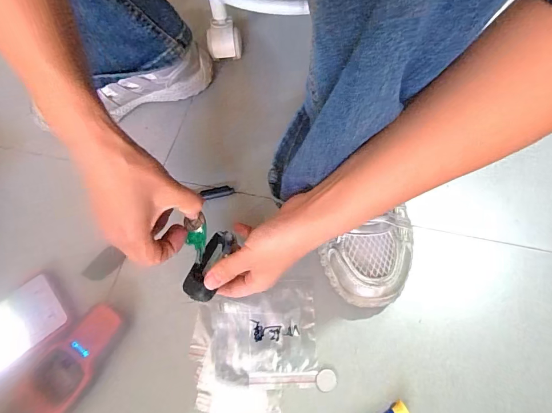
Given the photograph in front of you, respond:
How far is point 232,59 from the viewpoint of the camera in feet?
1.688

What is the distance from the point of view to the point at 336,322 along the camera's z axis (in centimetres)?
36.1

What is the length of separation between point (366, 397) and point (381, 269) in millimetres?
123

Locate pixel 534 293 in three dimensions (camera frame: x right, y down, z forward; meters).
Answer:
(0.276, 0.093, 0.367)

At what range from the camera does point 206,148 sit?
0.460 m

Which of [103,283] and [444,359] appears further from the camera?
[103,283]

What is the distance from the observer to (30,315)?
0.375m

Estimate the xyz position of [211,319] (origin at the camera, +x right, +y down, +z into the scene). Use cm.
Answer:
(-6.8, 12.0, 36.5)

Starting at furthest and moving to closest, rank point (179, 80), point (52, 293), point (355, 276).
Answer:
point (179, 80) > point (52, 293) > point (355, 276)

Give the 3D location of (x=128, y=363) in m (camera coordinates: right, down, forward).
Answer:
(-0.153, 0.163, 0.357)

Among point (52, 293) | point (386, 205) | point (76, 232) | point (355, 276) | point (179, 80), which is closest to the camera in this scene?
point (386, 205)

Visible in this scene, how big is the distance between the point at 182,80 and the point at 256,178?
0.175 m

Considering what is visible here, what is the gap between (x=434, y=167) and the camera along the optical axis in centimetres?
22.0

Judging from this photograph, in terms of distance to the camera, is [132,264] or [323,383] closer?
[323,383]

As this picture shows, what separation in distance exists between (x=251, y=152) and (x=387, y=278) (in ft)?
0.762

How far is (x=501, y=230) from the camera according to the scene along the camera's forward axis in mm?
399

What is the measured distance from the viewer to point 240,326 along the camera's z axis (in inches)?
14.17

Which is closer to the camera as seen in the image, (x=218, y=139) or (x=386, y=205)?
(x=386, y=205)

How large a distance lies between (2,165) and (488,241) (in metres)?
0.645

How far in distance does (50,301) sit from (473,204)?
501 mm

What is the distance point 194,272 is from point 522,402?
1.103 feet

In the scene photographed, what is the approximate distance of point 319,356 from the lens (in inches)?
13.66

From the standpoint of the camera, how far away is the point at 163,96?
489 millimetres
